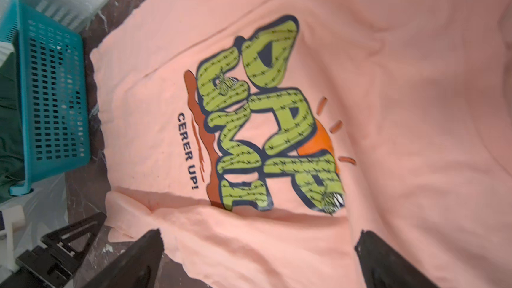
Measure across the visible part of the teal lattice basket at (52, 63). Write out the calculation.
Real size ≈ 30.2 cm
Edge pixels: (35, 9), (52, 175)
Size in pixels = √((52 − 35)² + (175 − 9)²) = 167 px
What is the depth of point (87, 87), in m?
0.466
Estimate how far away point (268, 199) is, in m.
0.222
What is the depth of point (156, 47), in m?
0.323
